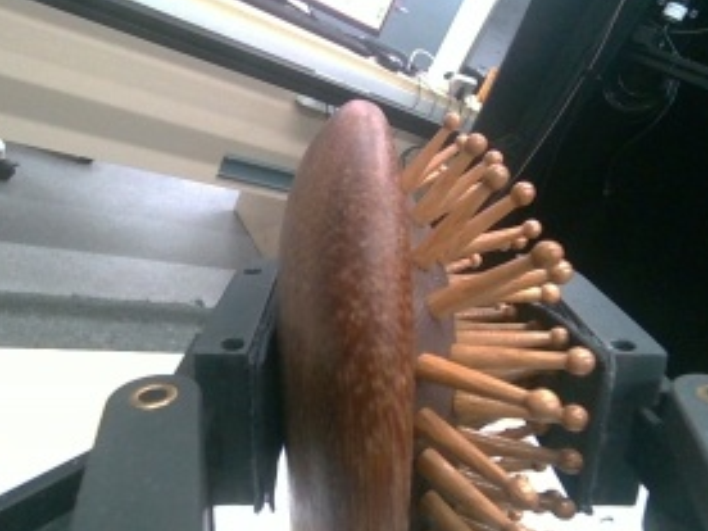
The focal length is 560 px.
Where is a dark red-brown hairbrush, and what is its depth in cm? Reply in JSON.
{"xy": [347, 347], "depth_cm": 7.0}
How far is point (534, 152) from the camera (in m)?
1.27
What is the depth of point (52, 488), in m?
0.07
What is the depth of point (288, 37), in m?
1.22
